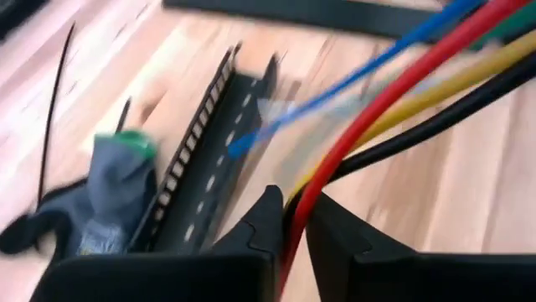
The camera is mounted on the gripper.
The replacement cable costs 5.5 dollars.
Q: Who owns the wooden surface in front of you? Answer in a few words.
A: Can't tell from the photo
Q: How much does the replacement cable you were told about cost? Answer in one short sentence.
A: The replacement cable costs 5.5 dollars.
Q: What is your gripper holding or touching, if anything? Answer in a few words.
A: A bundle of colored wires
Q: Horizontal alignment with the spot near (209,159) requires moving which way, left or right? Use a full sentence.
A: To grasp the spot near (209,159), the jaws have to slide left.
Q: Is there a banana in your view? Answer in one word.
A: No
